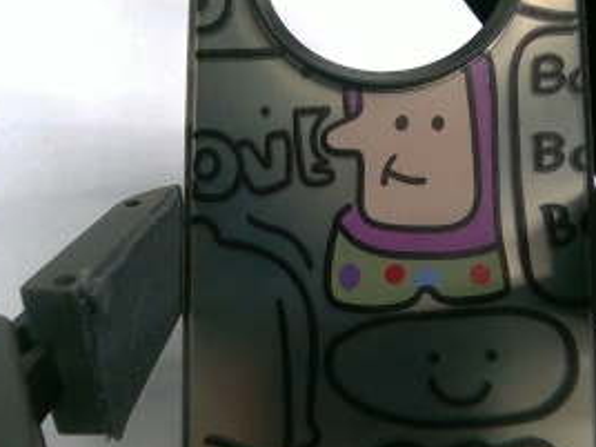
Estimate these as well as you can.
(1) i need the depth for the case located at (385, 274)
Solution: 87 millimetres from the camera.
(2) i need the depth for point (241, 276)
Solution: 90 millimetres from the camera.
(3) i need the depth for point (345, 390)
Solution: 88 millimetres from the camera.
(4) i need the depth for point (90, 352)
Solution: 65 millimetres from the camera.
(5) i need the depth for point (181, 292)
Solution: 93 millimetres from the camera.
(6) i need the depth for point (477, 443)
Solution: 85 millimetres from the camera.
